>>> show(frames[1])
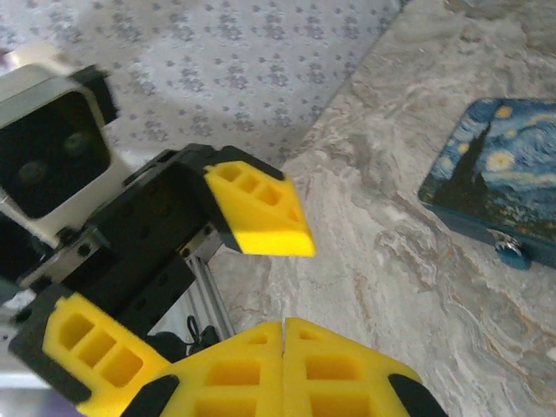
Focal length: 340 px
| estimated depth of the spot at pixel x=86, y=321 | 5 inches |
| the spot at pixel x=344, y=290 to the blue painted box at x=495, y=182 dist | 9 inches |
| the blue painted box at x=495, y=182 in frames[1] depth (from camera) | 12 inches |
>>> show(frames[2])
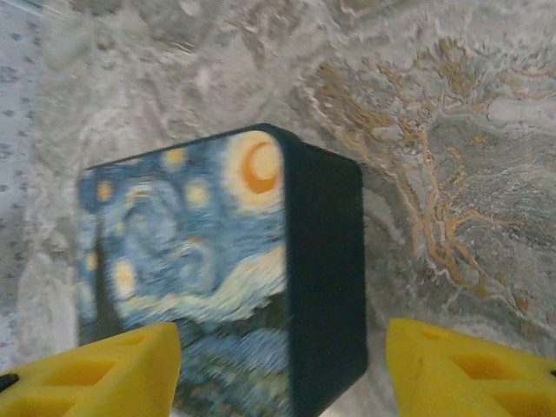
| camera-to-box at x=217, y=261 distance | 6 inches |
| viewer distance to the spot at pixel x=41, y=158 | 18 inches |
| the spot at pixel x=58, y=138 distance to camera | 17 inches |
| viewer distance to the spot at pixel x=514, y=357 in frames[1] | 12 inches |
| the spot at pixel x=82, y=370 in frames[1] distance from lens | 4 inches |
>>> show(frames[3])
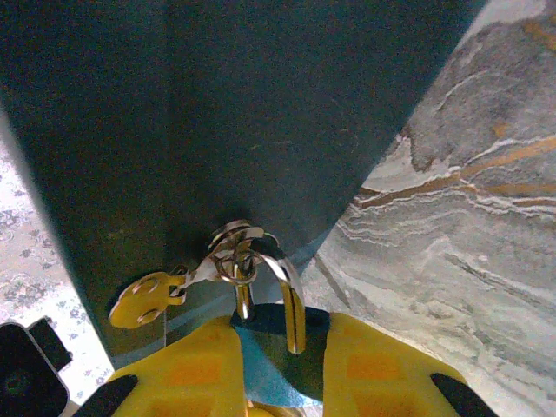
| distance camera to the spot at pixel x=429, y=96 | 3 inches |
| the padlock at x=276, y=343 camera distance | 3 inches |
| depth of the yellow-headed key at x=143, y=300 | 3 inches |
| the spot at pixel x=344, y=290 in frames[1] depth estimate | 18 inches |
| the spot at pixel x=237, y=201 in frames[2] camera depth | 5 inches |
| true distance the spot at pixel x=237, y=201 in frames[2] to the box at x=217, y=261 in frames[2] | 1 inch |
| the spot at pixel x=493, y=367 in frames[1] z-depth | 12 inches |
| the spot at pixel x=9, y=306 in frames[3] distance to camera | 19 inches |
